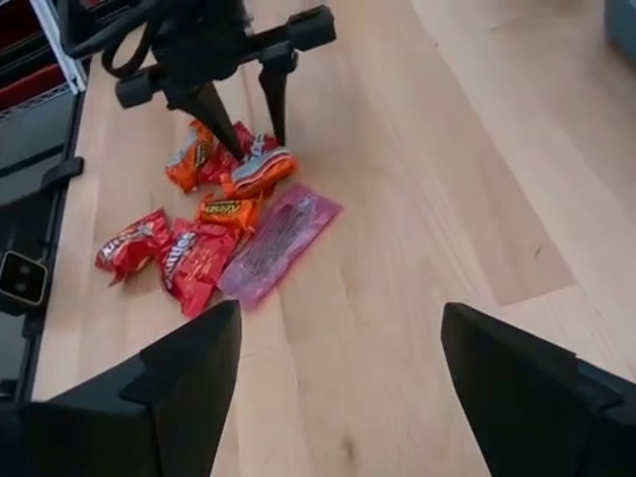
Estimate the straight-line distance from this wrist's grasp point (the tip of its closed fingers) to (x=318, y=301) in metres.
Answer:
0.204

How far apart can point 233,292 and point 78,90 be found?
1.432 feet

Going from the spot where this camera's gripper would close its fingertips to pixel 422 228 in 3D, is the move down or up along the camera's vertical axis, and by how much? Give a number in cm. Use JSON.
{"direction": "up", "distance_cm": 2.6}

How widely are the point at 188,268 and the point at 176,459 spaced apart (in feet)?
0.963

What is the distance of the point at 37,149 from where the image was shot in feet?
6.935

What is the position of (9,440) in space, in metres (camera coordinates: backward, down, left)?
(-0.034, 0.017, 0.026)

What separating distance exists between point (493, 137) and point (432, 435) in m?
0.223

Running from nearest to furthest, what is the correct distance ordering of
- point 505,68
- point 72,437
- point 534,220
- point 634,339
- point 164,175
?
point 72,437, point 634,339, point 534,220, point 505,68, point 164,175

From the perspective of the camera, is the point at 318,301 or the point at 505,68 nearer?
the point at 318,301

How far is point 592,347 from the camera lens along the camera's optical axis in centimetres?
24.5

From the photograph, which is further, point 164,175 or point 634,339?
point 164,175

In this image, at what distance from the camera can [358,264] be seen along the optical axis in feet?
1.037

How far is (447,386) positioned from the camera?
0.258 metres

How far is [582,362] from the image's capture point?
75 millimetres

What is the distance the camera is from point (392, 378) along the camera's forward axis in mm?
269

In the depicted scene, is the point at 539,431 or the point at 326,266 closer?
the point at 539,431

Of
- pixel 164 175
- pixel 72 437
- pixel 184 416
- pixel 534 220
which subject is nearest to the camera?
pixel 72 437

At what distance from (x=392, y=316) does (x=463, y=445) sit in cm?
8.6

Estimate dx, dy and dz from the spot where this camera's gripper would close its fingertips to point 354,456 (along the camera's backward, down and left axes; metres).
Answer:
(-0.144, 0.110, -0.014)

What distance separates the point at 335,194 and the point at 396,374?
0.500ft

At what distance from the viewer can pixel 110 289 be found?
0.379 m

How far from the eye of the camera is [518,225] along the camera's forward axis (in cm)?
29.4

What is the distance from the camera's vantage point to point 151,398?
5.9 centimetres

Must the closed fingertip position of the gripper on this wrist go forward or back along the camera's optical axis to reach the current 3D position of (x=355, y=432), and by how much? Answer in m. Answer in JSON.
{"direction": "forward", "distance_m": 0.150}

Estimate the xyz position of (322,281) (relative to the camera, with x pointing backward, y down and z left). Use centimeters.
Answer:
(-31.8, 3.2, -0.3)

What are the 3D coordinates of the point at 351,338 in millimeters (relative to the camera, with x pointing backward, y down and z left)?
(-290, 68, -23)

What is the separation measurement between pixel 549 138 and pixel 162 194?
34.1 centimetres
